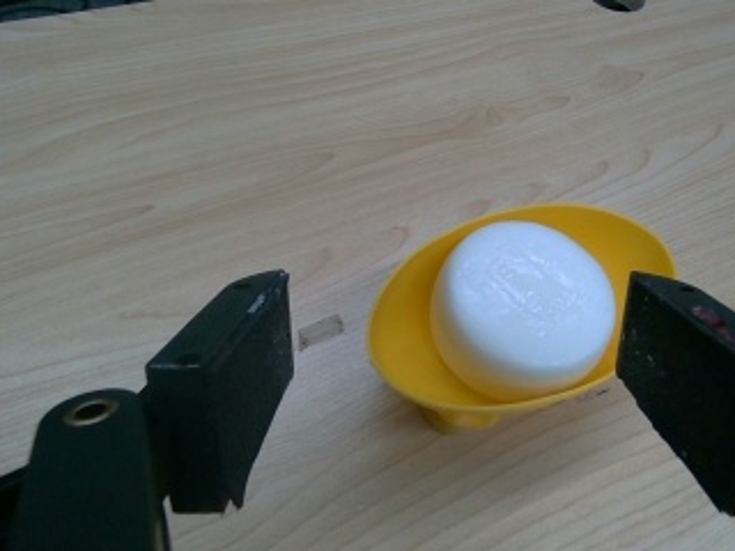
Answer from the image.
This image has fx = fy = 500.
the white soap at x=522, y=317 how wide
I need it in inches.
2.4 inches
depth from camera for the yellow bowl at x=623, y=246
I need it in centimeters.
Around 20.7 centimeters.
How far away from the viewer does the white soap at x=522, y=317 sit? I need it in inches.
The white soap at x=522, y=317 sits about 6.6 inches away.
